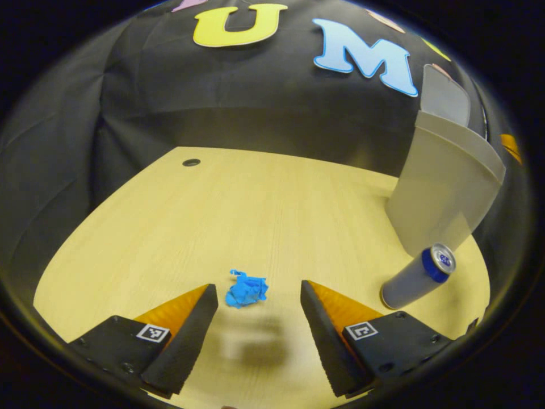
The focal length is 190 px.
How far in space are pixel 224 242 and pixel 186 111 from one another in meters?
0.57

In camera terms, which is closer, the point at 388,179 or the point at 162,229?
the point at 162,229

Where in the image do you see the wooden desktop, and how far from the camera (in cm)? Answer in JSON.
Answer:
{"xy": [234, 215], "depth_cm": 33.5}

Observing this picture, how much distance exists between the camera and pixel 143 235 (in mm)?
258

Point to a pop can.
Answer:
(419, 277)

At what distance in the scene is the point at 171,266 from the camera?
223mm

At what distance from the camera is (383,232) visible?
0.34m

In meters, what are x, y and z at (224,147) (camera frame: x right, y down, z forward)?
(-0.173, -0.241, 0.624)

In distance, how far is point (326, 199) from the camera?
420 mm

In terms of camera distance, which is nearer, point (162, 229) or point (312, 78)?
point (162, 229)

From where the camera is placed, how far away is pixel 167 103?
505 millimetres

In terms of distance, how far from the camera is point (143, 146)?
2.054 feet

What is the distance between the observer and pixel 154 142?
0.61 m

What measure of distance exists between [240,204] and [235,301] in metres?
0.22

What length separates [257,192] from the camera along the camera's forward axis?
40.6 centimetres

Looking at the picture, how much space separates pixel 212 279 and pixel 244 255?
2.56 inches

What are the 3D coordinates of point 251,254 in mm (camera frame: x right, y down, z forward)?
(-32, 86, 266)

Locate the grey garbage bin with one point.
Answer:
(441, 187)

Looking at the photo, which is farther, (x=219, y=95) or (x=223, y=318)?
(x=219, y=95)

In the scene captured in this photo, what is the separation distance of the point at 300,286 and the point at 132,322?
0.710ft
